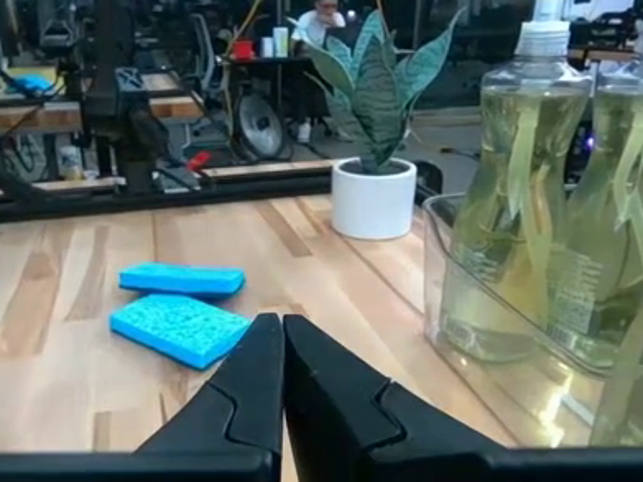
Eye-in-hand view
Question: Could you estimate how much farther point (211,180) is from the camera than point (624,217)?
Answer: ~38.4 cm

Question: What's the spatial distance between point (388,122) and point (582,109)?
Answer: ~25.0 cm

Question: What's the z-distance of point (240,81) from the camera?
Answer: ~402.6 cm

